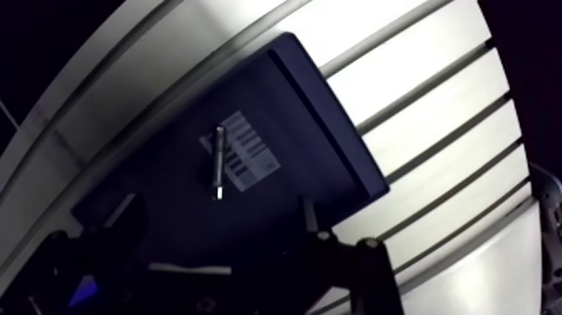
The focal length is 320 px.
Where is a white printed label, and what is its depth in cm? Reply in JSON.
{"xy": [252, 163], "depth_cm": 22.6}
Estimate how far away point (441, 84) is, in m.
0.213
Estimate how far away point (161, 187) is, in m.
0.232
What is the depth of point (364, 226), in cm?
26.2
